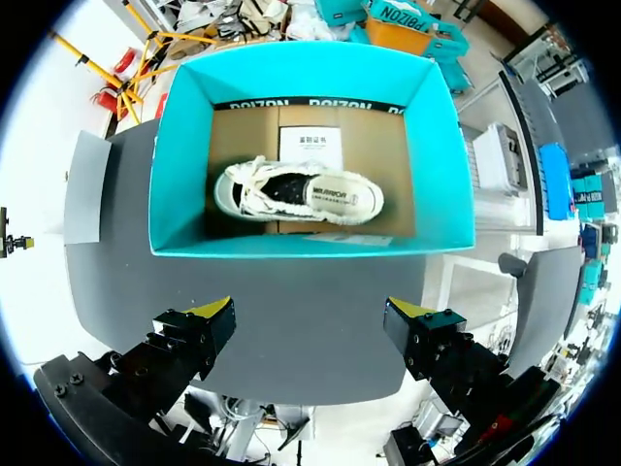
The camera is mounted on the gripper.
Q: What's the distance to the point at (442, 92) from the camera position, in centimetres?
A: about 20.3 cm
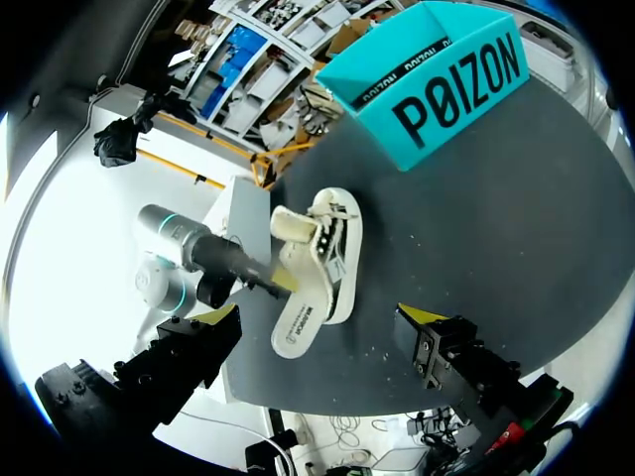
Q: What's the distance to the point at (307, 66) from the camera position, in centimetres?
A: about 156.9 cm
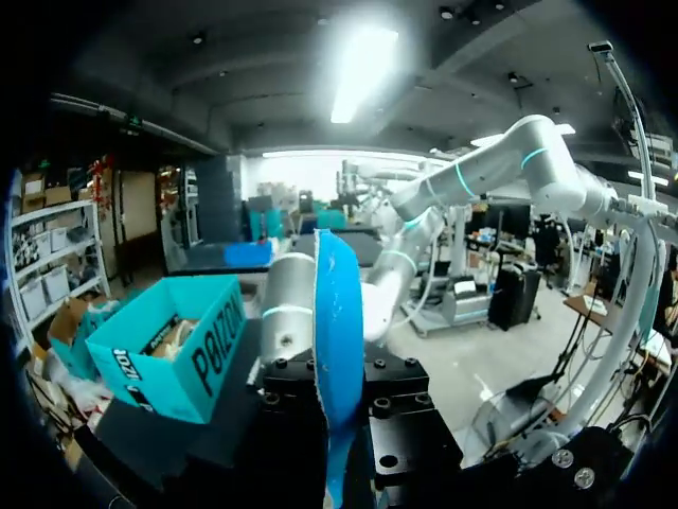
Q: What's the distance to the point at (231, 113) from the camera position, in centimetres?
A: about 342.5 cm
